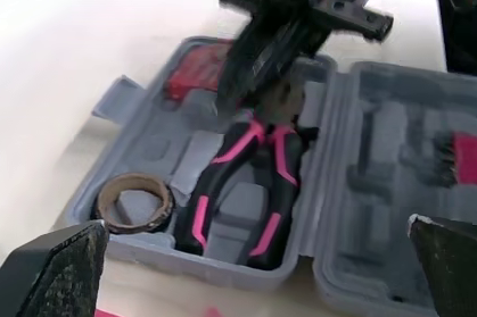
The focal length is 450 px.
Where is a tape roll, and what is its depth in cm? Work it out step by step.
Pixel: (128, 182)
Edge pixels: (95, 203), (173, 203)
Apparent size = 173 - 95 = 78 px
Actual size: about 4.0 cm
Distance = focal length * actual size / apparent size = 450 * 4.0 / 78 = 23.1 cm
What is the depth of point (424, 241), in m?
0.100
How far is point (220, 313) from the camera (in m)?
0.204
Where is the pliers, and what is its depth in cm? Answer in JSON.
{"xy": [271, 123], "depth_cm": 27.4}
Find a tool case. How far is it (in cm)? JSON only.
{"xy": [380, 115], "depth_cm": 28.0}
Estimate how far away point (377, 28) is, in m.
0.239
